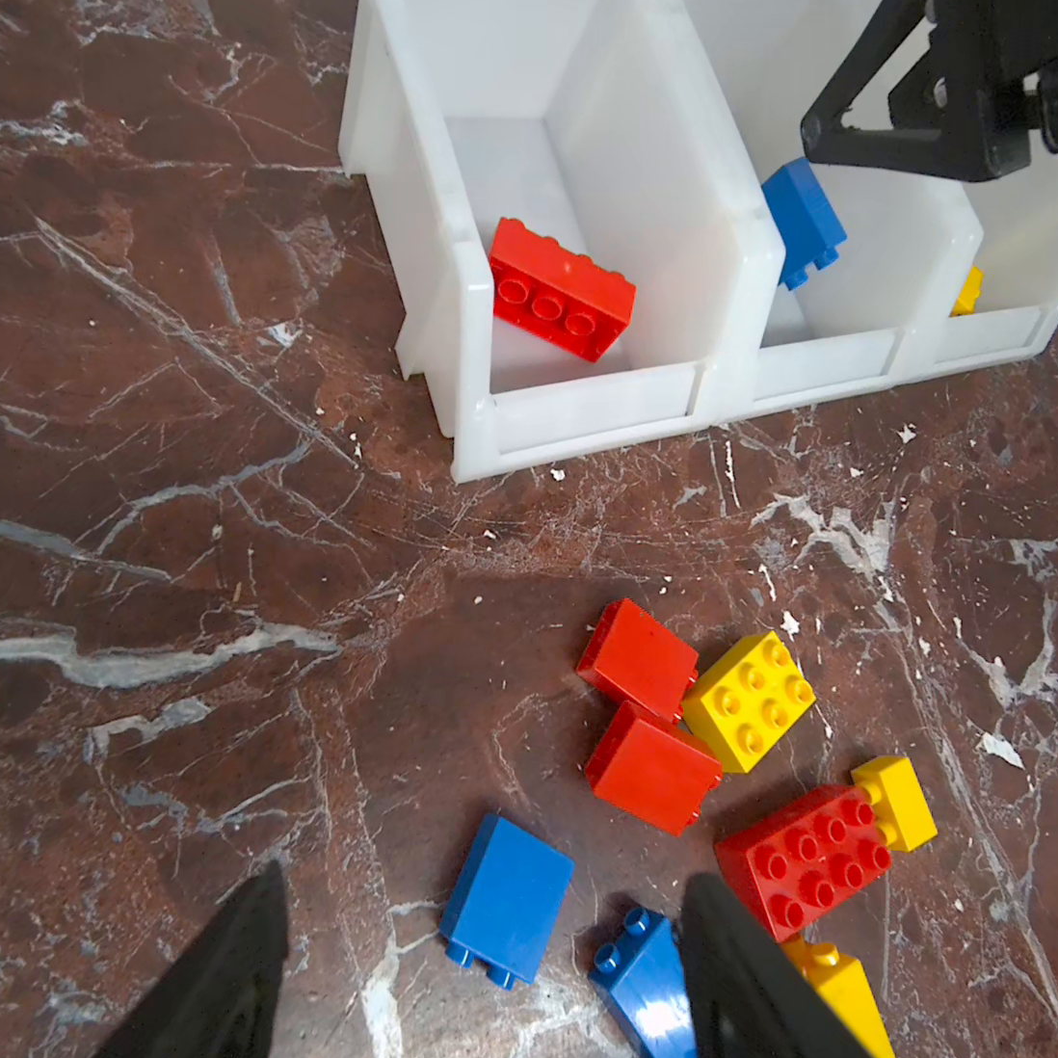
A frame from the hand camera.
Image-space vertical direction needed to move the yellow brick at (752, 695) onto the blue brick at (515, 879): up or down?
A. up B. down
B. down
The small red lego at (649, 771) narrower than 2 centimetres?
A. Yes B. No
B. No
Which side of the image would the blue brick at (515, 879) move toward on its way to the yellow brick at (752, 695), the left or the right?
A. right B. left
A. right
